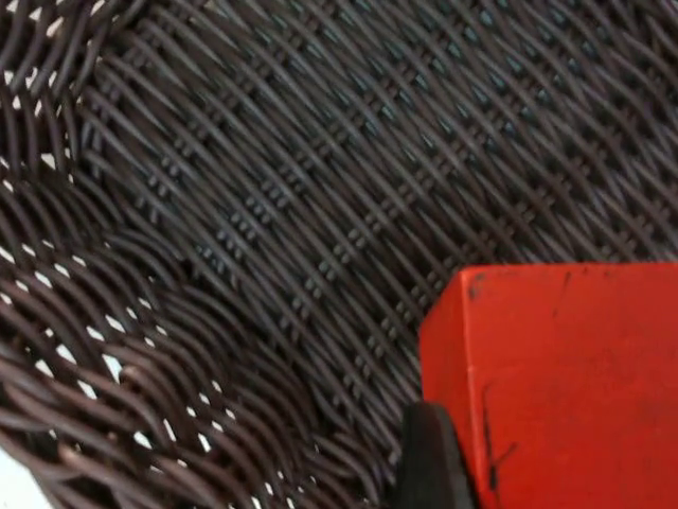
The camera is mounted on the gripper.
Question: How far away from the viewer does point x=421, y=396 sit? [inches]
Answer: 6.3 inches

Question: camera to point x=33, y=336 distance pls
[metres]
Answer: 0.121 metres

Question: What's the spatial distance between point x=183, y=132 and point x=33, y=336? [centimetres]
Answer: 6.5 centimetres

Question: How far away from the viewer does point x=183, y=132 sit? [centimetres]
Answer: 16.2 centimetres

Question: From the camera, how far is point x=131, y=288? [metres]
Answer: 0.149 metres

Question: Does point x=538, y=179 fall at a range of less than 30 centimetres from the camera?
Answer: Yes

